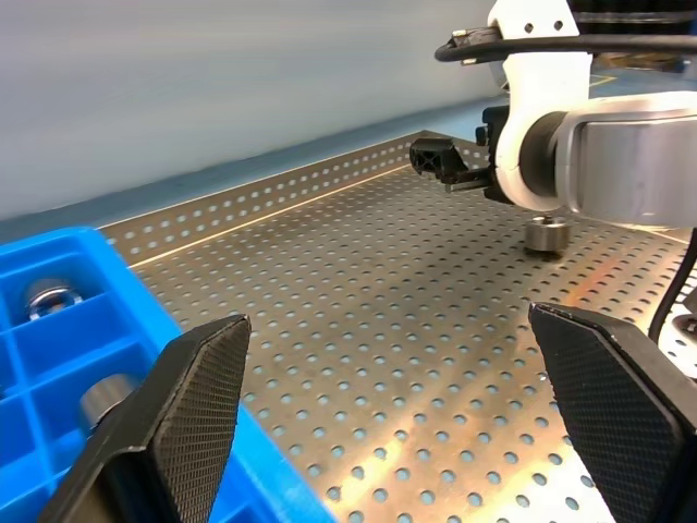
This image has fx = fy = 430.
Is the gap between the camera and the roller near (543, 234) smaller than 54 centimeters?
yes
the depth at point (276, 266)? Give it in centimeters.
36.1 centimeters
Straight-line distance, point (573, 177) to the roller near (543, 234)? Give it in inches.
6.0 inches
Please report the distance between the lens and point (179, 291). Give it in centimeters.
32.9 centimeters
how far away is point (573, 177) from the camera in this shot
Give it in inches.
8.2 inches
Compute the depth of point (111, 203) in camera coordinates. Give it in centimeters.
44.6 centimeters
